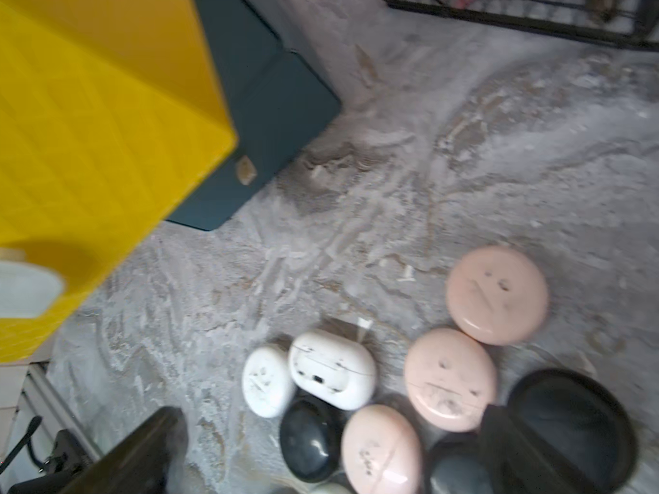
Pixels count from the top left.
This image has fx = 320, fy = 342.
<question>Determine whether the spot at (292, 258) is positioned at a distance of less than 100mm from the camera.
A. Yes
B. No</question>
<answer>B</answer>
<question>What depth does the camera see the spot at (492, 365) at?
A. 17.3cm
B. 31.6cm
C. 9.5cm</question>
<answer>A</answer>
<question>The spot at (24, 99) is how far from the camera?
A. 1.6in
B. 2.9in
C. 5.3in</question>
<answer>B</answer>
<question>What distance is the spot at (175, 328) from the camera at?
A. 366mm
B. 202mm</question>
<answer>A</answer>
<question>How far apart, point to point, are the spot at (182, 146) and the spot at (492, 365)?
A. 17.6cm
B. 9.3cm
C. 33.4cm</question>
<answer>A</answer>
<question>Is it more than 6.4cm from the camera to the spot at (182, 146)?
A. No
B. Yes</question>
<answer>B</answer>
